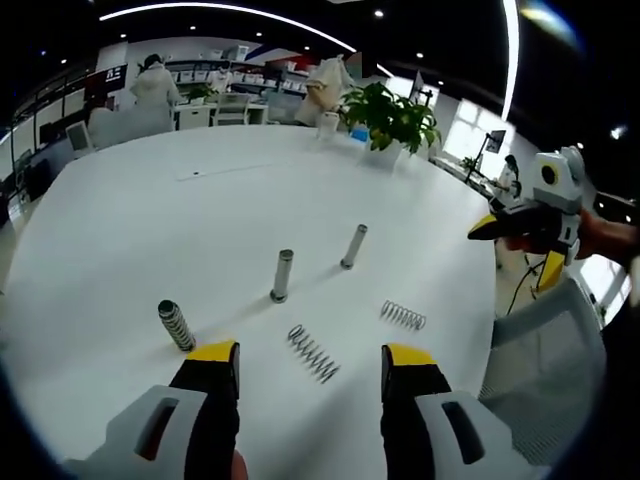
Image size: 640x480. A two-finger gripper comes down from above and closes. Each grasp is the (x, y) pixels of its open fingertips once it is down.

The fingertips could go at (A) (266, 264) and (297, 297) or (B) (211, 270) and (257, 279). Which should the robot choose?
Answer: A

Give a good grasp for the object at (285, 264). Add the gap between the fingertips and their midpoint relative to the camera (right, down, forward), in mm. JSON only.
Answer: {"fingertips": [[267, 260], [300, 300]], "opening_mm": 53, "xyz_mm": [-29, 26, 185]}

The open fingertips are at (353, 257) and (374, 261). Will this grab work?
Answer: No

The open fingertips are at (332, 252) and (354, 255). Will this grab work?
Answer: No

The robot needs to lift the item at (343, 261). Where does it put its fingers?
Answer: [[343, 246], [364, 251]]

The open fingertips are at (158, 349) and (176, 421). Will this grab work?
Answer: No

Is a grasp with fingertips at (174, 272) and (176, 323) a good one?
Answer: No

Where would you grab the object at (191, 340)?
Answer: [[145, 333], [215, 326]]

